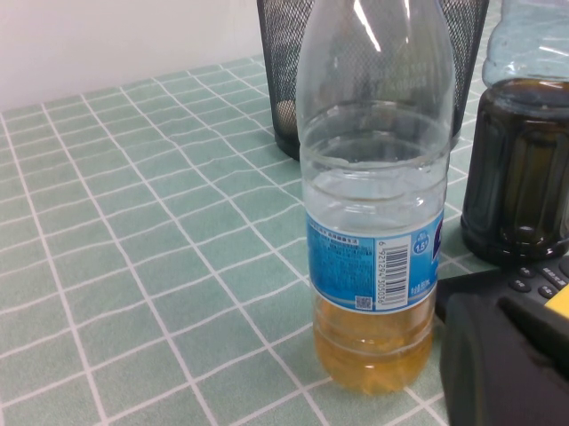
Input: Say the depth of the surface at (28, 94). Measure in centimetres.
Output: That's 64.6 centimetres.
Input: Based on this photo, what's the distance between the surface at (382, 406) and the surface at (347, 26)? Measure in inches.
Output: 7.0 inches or so.
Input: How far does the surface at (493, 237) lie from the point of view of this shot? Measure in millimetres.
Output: 343 millimetres, roughly.
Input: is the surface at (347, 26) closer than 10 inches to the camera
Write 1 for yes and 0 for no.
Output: 1
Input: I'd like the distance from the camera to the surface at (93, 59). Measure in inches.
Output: I'd say 26.2 inches.
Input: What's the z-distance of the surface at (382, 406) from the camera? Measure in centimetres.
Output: Depth: 26.3 centimetres.
